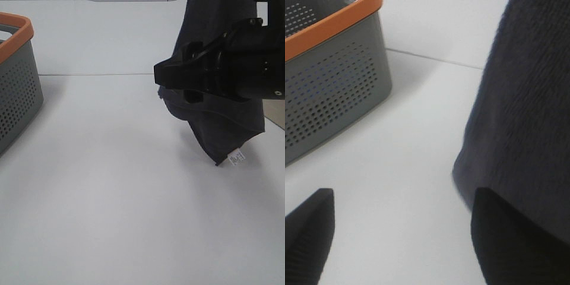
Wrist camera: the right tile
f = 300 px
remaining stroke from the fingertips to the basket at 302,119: 12.7 in
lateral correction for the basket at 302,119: left
